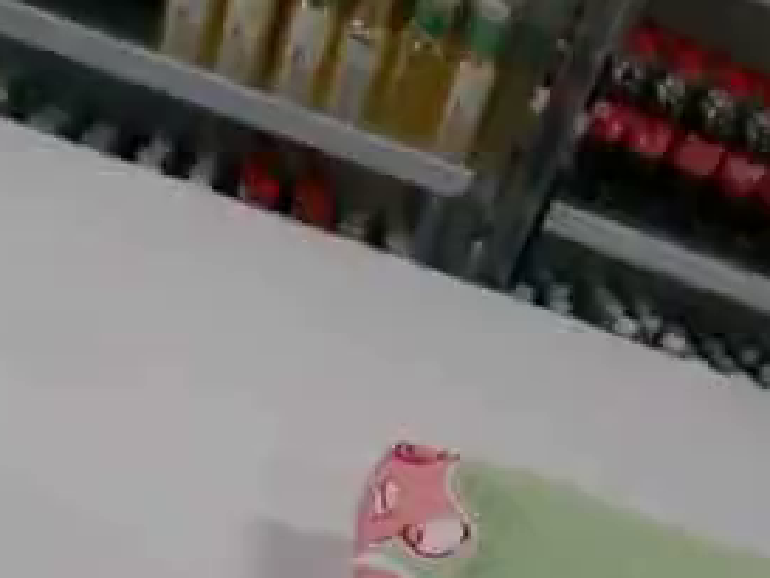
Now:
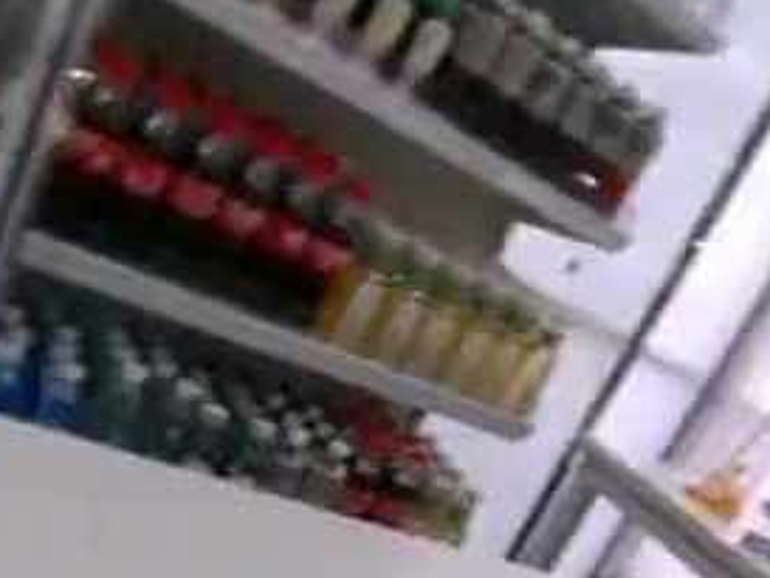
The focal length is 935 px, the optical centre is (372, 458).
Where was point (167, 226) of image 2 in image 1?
[669, 186]
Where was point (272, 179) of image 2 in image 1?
out of view
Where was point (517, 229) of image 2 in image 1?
out of view
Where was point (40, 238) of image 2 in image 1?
[558, 206]
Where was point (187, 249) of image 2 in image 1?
[686, 207]
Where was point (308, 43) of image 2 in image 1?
out of view
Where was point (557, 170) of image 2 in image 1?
out of view
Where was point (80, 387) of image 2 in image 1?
hidden
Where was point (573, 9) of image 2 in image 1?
out of view
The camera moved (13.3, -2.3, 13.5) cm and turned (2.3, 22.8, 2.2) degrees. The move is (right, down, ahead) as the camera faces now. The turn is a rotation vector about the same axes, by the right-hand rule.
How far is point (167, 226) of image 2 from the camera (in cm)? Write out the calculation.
In image 1: (669, 186)
Lens distortion: small
With the camera's turn undone = (669, 186) rotated by (-2.3, -22.8, -2.2) degrees = (277, 233)
Parallax in x = 277 - 167 = 110 px
Pixels from centre = 277 - 372 = -95 px
Depth = (focal length * move right - pixels from centre * move ahead) / parallax = (935 * 13.3 - (-95) * 13.5) / 110 = (12435.5 - (-1282.5)) / 110 = 13718 / 110 = 124.7 cm
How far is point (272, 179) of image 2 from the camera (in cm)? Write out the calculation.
In image 1: out of view, so can't triangulate
Depth: about 126.3 cm
